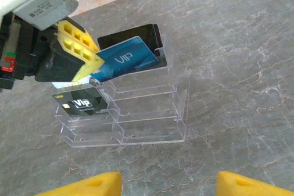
Input: Left or right: which way must the jaws travel to line up with the blue card at pixel (123,58)?
Output: Left
Input: In gripper-forward terms, how far away is the blue card at pixel (123,58) from the tips (cm)?
Output: 19.1 cm
